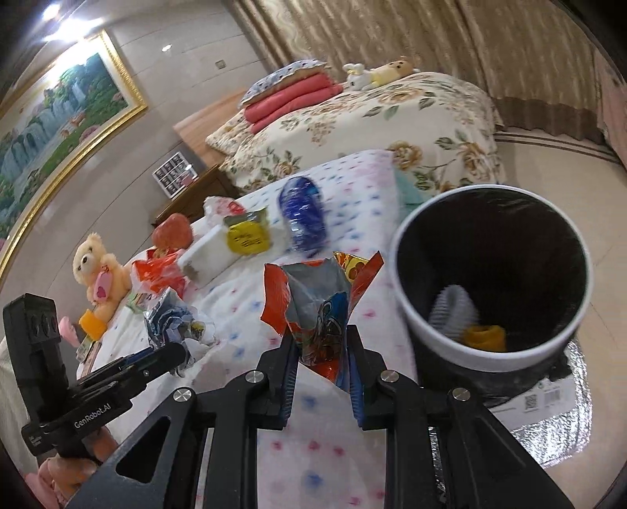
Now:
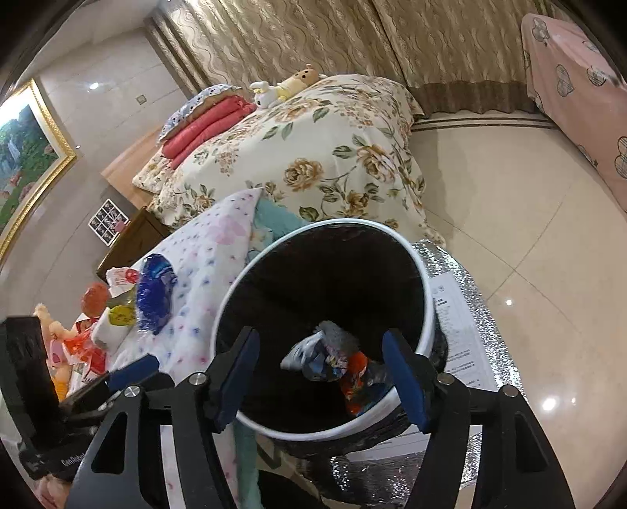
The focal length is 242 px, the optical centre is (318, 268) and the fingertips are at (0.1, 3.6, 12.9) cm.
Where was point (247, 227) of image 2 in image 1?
[393, 180]
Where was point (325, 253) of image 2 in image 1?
[482, 216]
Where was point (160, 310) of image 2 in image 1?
[322, 230]
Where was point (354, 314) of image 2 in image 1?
[475, 288]
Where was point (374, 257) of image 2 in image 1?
[525, 228]
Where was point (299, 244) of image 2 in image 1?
[464, 201]
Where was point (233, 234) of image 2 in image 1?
[386, 181]
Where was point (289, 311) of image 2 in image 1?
[434, 265]
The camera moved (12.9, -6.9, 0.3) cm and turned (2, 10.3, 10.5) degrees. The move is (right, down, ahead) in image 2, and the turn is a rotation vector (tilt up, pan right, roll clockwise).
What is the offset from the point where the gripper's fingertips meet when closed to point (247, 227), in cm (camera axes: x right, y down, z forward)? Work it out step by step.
Match in image 1: (393, 180)
Lens distortion: too large to triangulate
Estimated depth ≈ 34.2 cm
Right of the camera ≈ -10.5 cm
Down from the camera ≈ -6.1 cm
From the fingertips = (right, down, depth) - fingertips = (-10.5, -6.1, 34.2) - (0.1, 3.6, 12.9) = (-10.6, -9.7, 21.3) cm
Between the fingers? no
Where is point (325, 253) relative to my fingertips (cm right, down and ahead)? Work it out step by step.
Match in image 1: (482, 216)
Lens distortion: too large to triangulate
Estimated depth ≈ 26.5 cm
Right of the camera = (x - centre x) * depth / focal length = (325 - 318) * 26.5 / 242 = 0.8 cm
Down from the camera = (y - centre y) * depth / focal length = (253 - 268) * 26.5 / 242 = -1.6 cm
From the fingertips = (right, down, depth) - fingertips = (0.8, -1.6, 26.5) - (0.1, 3.6, 12.9) = (0.7, -5.2, 13.6) cm
Between the fingers? no
